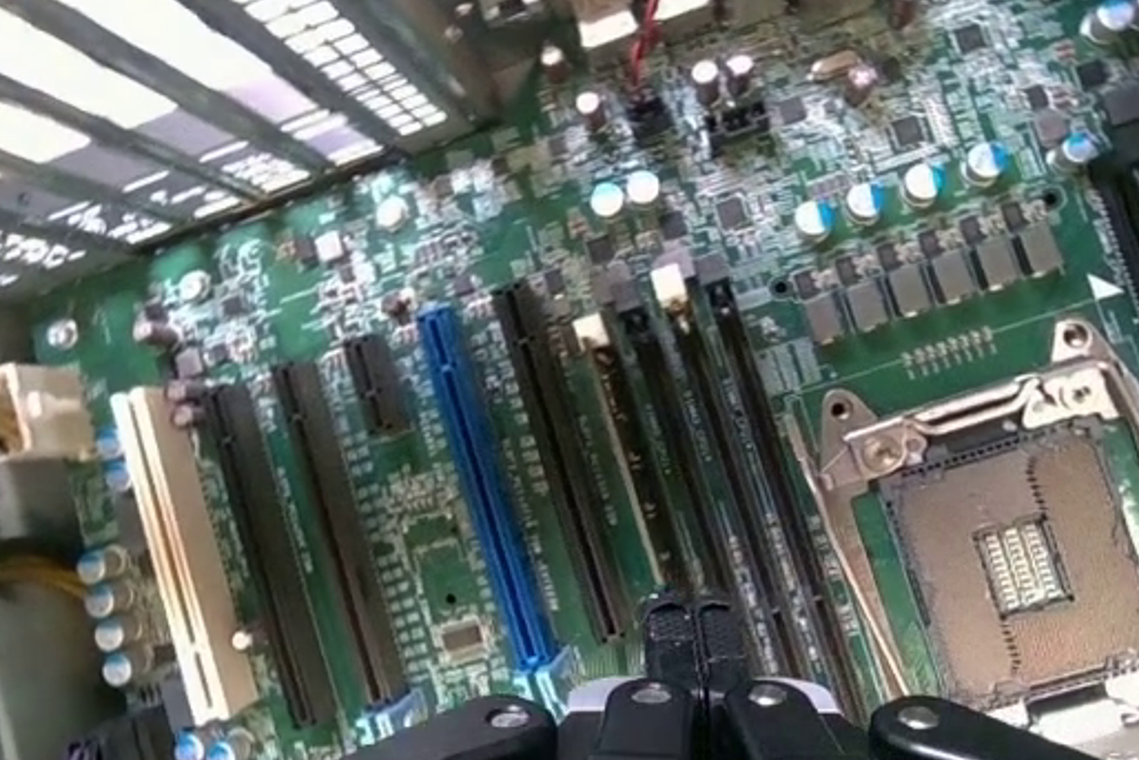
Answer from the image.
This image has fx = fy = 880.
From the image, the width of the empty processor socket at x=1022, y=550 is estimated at 5cm.
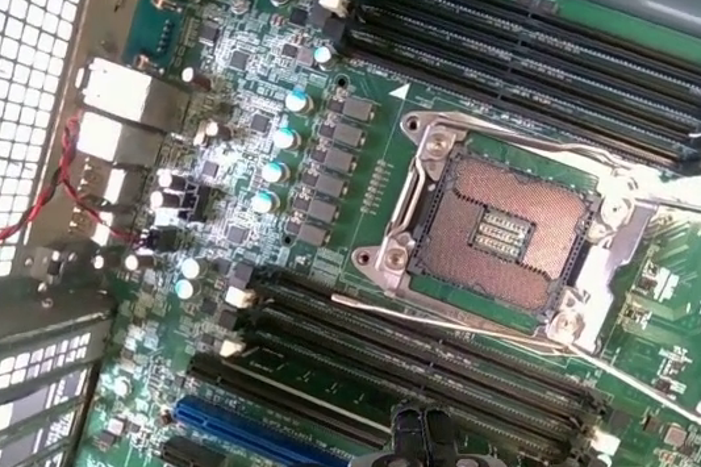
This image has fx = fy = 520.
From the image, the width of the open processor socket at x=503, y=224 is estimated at 6cm.
